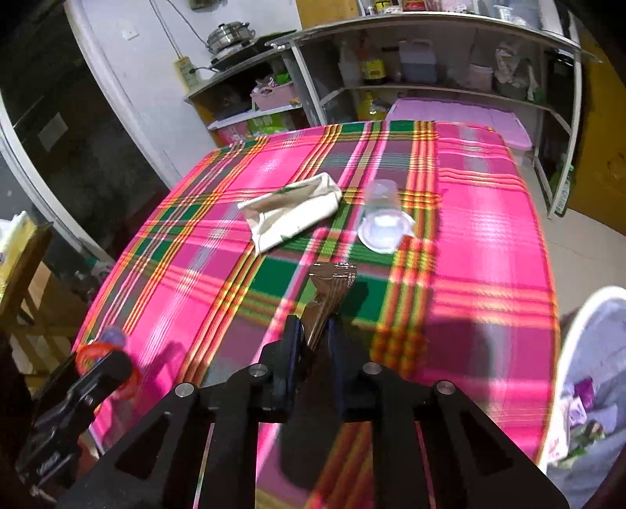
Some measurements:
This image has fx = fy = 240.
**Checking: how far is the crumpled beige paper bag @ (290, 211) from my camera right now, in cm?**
21.4 centimeters

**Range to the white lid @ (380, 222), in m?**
0.191 meters

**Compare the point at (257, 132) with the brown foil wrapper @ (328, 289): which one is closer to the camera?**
The brown foil wrapper @ (328, 289)

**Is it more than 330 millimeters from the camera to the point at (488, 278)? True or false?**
False

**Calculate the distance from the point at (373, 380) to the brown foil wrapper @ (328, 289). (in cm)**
6.3 centimeters

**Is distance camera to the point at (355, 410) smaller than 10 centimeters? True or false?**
True

